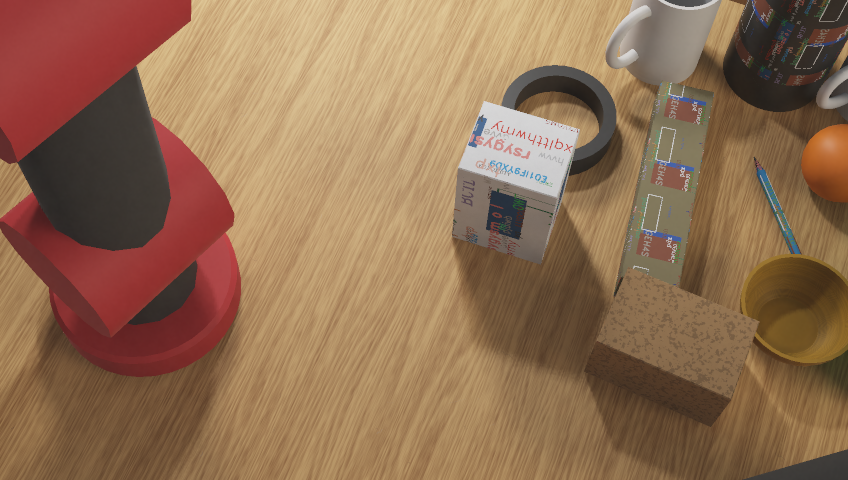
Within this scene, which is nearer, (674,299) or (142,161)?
(142,161)

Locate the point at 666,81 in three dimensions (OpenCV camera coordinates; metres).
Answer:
(0.206, -0.135, 0.978)

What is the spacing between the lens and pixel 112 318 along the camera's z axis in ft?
2.53

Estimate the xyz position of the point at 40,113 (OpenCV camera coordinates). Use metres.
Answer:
(-0.185, -0.061, 0.556)

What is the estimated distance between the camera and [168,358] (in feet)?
2.82

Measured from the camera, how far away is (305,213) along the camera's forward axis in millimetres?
953

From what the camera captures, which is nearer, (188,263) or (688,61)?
(188,263)

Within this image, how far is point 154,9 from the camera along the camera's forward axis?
0.58m

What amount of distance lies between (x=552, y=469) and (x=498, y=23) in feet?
1.36

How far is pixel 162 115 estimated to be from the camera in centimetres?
99.4

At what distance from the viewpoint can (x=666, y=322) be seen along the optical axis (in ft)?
2.78

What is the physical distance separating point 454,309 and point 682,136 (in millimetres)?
239

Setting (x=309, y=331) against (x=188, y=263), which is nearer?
(x=188, y=263)

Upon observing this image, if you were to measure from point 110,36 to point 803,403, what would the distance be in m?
0.59

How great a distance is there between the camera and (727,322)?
2.780 ft

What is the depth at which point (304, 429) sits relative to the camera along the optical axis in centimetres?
86.7

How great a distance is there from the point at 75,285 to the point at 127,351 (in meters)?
0.12
